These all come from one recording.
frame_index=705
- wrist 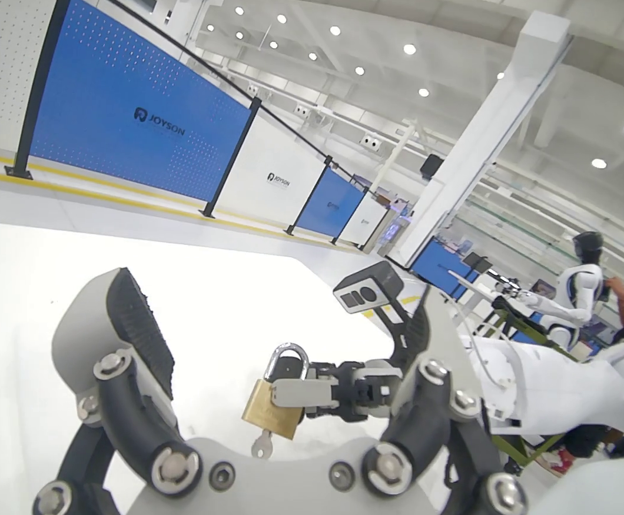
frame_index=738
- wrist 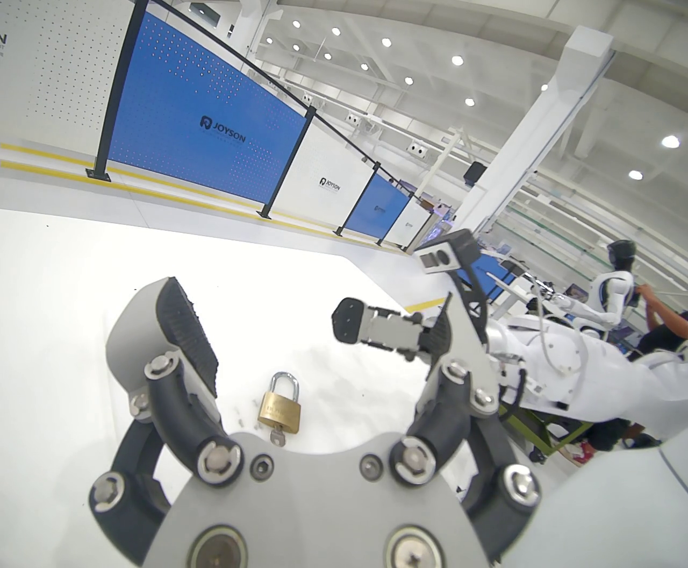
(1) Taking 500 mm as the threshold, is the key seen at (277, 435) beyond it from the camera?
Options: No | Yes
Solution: No
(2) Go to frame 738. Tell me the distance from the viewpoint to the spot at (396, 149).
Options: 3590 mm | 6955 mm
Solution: 6955 mm
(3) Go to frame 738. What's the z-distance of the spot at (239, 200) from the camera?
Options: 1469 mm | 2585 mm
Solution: 2585 mm
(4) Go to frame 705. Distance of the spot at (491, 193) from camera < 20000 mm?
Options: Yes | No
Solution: Yes
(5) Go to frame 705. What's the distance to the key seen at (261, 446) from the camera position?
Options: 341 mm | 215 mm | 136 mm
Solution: 215 mm
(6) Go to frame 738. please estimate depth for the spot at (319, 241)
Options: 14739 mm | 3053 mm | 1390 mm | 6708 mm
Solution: 3053 mm
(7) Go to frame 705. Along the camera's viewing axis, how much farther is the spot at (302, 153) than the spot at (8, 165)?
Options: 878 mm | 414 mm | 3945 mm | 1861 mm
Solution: 1861 mm
